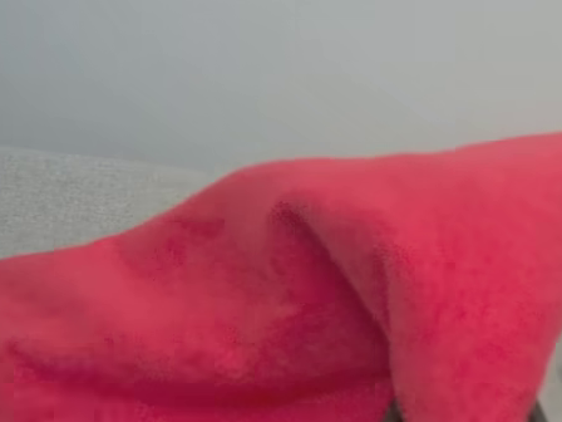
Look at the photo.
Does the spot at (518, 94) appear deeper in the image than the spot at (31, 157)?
yep

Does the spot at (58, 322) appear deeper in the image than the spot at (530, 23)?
nope

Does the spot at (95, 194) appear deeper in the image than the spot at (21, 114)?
nope

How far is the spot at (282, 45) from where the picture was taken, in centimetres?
approx. 63.8 cm

